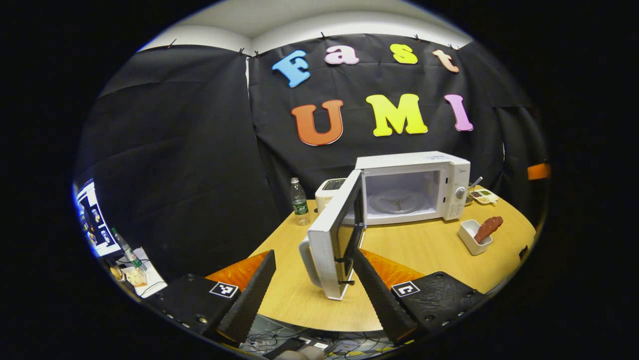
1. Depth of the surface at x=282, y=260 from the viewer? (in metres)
0.412 m.
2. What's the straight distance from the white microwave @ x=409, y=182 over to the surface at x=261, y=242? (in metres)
0.926 m.
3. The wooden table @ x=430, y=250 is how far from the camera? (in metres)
0.323 m.
